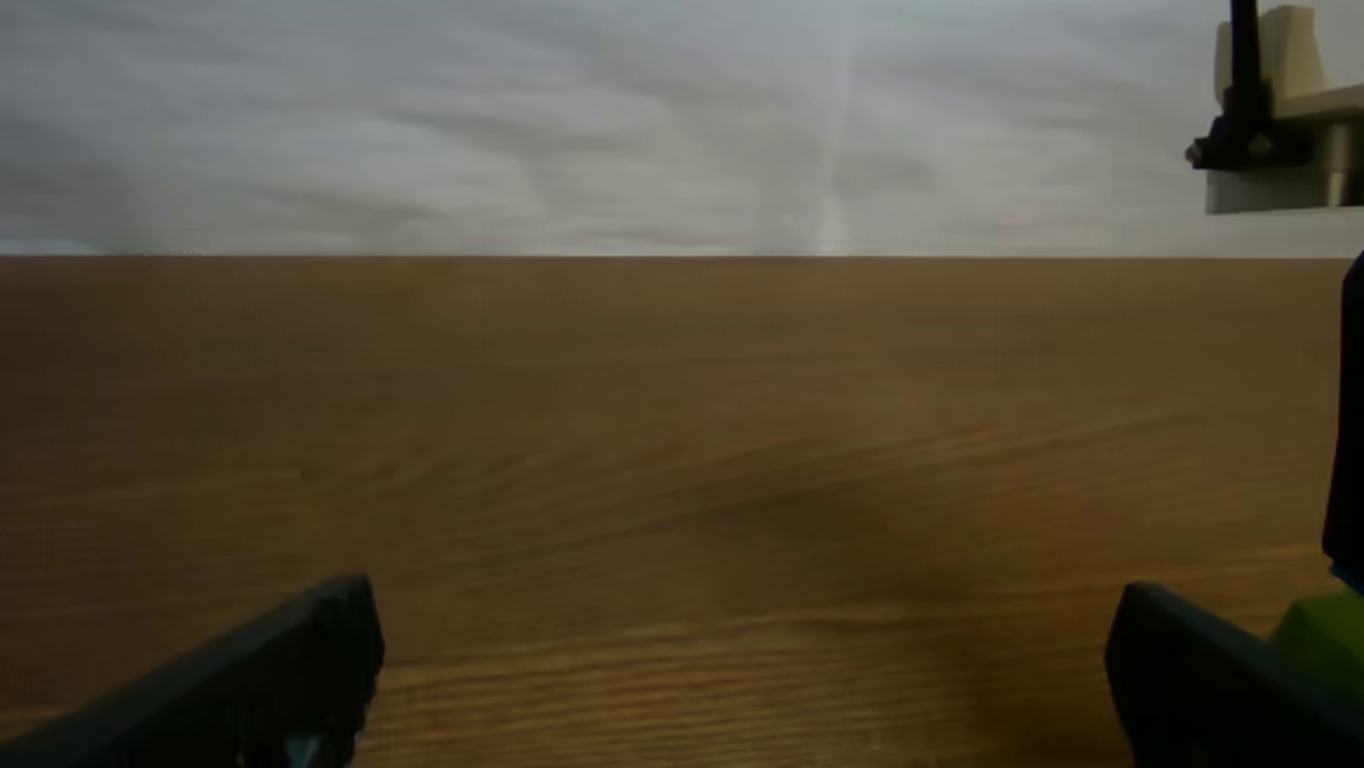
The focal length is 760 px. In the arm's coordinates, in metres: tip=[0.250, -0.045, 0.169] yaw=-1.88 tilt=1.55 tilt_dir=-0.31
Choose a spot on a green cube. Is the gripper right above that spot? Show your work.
Green cube: pixel (1348, 647)
Going straight down, the gripper lands: below the image
Error right in the image ~ 0.182 m
Error up in the image ~ 0.097 m
Image right, in the arm's axes = (cos(yaw), sin(yaw)) = (cos(-1.88), sin(-1.88)) = (-0.304, -0.953)
Image up, in the arm's axes = (-sin(yaw), cos(yaw)) = (0.953, -0.304)
Move = error right * image right + error up * image up = 0.182 * (-0.304, -0.953) + 0.097 * (0.953, -0.304) = (0.037, -0.203) m
Goal = tip + move = (0.250, -0.045) + (0.037, -0.203) = (0.287, -0.248) m
Distance to move = sqrt(0.037**2 + (-0.203)**2) = 0.206 m
Lined up (within 0.02 m)? 0.206 >= 0.02, so no
